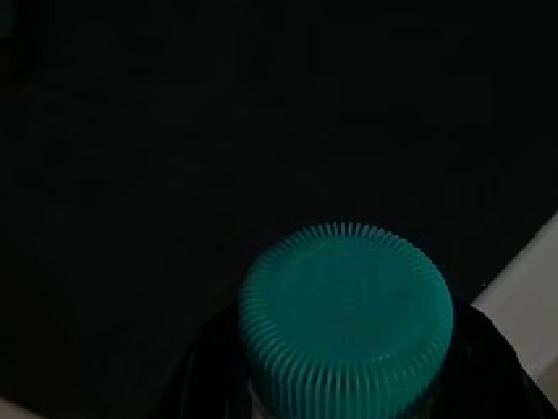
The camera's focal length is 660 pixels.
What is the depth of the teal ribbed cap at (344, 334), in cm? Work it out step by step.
True span ≈ 2.7 cm
Edges: (241, 334), (450, 334)
Span in pixels = 450 - 241 = 209 px
Depth = focal length × true span / span in pixels = 660 × 2.7 / 209 = 8.5 cm
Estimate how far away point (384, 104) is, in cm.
59.6
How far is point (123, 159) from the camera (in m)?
0.555
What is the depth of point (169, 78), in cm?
54.3
